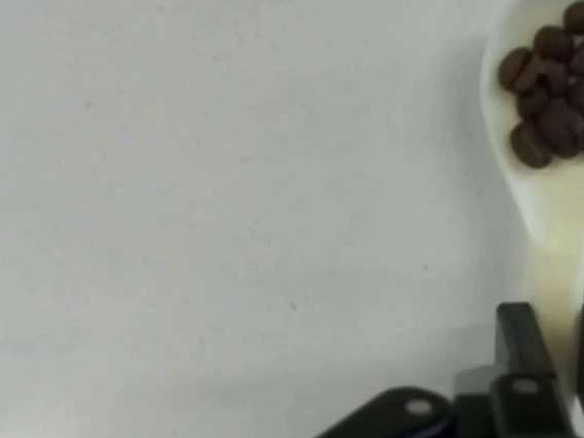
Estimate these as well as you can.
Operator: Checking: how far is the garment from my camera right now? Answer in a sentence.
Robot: I can't tell, because I don't see any garment.
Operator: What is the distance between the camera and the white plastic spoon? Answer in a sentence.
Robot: It's roughly 0.164 meters from the lens.
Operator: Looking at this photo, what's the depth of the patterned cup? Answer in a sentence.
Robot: There isn't a patterned cup in this view.
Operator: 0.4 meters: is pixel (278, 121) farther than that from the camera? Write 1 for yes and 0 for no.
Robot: 0
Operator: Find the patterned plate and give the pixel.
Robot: There isn't a patterned plate in this view.
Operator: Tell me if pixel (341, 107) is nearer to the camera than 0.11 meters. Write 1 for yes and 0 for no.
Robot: 0
